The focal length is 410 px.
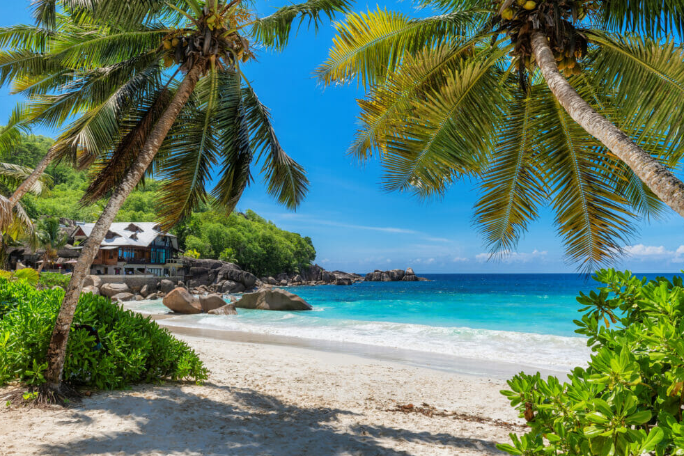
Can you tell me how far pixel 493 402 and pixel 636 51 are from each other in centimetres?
599

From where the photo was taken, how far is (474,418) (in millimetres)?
6546

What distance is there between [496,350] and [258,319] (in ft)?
45.0

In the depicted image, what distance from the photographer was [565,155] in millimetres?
5980

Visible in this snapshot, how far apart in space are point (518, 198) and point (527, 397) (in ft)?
17.7

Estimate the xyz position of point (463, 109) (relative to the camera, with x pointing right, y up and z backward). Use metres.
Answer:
(1.75, 1.71, -5.92)

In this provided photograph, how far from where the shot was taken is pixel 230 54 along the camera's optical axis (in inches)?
263

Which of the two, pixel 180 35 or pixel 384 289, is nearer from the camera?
pixel 180 35

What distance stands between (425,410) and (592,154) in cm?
468

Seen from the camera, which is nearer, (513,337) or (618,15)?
(618,15)

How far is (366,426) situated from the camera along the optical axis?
5634 mm

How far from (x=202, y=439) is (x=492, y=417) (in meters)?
4.55

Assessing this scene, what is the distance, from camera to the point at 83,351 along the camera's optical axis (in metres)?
5.71

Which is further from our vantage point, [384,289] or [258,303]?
[384,289]

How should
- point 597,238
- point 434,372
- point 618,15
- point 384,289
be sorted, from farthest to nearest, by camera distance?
1. point 384,289
2. point 434,372
3. point 597,238
4. point 618,15

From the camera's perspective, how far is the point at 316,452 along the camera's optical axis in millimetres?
4566

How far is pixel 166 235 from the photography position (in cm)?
5418

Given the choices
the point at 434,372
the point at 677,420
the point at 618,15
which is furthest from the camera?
the point at 434,372

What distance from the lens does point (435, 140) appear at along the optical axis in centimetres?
596

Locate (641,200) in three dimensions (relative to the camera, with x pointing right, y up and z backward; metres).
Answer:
(4.54, 0.42, -6.25)

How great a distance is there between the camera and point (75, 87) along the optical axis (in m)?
7.37

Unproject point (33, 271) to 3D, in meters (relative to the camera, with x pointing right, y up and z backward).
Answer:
(-12.40, -1.76, -16.22)

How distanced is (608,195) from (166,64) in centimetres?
689
